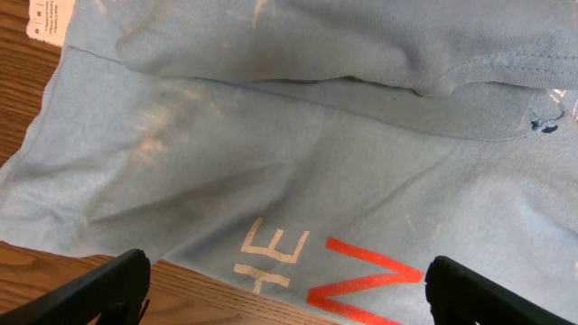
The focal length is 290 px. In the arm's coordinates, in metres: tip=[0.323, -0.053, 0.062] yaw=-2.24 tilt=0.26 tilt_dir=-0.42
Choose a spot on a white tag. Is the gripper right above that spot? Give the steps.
White tag: pixel (45, 23)
Going straight down, the gripper lands at: (297, 201)
Gap right in the image ~ -0.134 m
Gap up in the image ~ 0.093 m
Image right, in the arm's axes = (cos(yaw), sin(yaw)) = (cos(-2.24), sin(-2.24)) = (-0.620, -0.784)
Image up, in the arm's axes = (-sin(yaw), cos(yaw)) = (0.784, -0.620)
Move = gap right * image right + gap up * image up = -0.134 * (-0.620, -0.784) + 0.093 * (0.784, -0.620) = (0.156, 0.047) m
Goal = tip + move = (0.323, -0.053) + (0.156, 0.047) = (0.479, -0.006) m
Distance to move = sqrt(0.156**2 + 0.047**2) = 0.163 m
Lined up (within 0.02 m)? 0.163 >= 0.02, so no
